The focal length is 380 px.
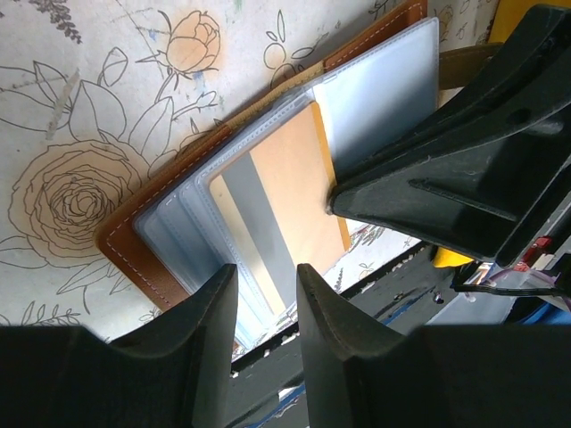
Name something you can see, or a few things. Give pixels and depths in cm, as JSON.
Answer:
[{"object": "tan credit card", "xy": [290, 192], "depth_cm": 15.4}]

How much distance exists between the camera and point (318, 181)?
0.534 feet

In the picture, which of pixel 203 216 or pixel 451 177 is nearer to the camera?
pixel 203 216

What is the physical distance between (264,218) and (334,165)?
0.139ft

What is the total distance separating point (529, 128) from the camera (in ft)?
0.485

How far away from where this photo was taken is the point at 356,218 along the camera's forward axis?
0.172m

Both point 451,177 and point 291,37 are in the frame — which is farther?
point 451,177

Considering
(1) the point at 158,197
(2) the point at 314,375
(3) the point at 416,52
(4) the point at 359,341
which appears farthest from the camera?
(3) the point at 416,52

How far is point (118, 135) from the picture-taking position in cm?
11.0

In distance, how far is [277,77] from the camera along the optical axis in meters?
0.139

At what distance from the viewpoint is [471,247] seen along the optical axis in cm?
17.7

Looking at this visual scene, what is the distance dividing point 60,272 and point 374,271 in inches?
8.04

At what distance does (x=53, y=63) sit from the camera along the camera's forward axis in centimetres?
9.2

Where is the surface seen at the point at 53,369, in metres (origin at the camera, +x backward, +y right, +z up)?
(-0.031, -0.020, -0.013)

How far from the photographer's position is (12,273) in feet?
0.346

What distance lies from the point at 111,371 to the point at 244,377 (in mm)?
187

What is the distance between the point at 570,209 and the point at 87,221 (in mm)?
181

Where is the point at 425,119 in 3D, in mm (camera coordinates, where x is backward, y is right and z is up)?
(-176, 63, 43)
